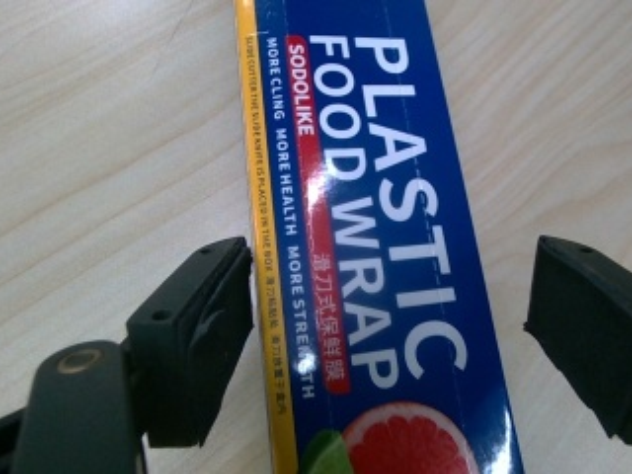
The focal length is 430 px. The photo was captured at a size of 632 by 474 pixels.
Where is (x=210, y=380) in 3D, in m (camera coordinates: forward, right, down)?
(0.076, -0.018, 0.025)

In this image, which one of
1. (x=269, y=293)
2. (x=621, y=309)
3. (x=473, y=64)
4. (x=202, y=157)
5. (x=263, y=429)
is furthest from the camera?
(x=473, y=64)

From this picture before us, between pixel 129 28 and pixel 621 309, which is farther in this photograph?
pixel 129 28

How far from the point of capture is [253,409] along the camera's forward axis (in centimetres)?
13.5

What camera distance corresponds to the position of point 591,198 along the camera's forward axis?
0.536ft

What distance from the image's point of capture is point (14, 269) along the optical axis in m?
0.141

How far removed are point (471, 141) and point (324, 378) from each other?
11.4 cm

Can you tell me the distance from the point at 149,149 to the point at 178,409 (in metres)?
0.108

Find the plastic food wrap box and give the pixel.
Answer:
(366, 237)

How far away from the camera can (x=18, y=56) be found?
6.23 inches

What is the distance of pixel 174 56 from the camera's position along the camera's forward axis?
6.43 inches

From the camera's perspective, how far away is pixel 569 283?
81 millimetres

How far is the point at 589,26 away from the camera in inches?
7.31

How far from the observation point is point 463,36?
17.8 cm

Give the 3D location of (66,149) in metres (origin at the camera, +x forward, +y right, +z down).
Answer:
(0.152, -0.084, -0.030)

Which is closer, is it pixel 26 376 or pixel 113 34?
pixel 26 376

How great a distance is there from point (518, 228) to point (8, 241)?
175 mm

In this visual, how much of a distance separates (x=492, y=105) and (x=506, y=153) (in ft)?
0.070
